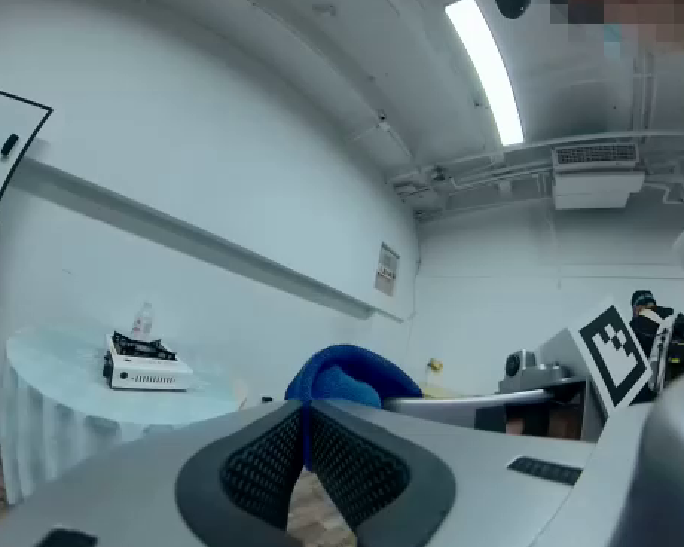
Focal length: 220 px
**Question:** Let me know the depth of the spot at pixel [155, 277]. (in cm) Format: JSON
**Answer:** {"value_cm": 107.1}

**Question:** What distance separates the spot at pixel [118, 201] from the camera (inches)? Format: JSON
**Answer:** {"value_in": 35.5}

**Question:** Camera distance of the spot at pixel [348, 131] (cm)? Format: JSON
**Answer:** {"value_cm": 222.2}

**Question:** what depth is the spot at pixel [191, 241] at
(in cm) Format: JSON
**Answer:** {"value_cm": 124.5}

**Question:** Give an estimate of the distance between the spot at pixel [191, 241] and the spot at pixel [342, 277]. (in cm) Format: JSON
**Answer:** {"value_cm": 131.1}

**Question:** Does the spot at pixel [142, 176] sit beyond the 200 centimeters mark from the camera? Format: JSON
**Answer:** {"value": false}

